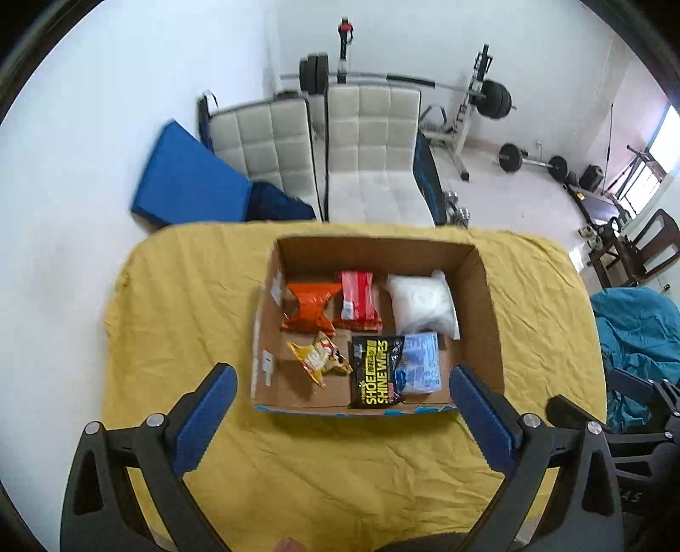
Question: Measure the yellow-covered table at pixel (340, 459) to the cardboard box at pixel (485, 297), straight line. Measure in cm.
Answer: 32.7

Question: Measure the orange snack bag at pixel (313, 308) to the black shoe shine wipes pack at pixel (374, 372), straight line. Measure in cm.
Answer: 13.1

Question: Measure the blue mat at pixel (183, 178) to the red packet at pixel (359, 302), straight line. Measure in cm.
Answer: 57.2

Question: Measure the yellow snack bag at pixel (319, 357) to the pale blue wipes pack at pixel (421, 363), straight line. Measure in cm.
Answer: 14.9

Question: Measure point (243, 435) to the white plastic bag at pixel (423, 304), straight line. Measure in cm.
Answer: 34.3

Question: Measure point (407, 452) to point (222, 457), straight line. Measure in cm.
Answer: 28.7

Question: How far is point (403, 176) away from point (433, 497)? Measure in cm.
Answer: 113.3

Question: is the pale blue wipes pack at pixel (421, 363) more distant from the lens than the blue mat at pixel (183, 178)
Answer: no

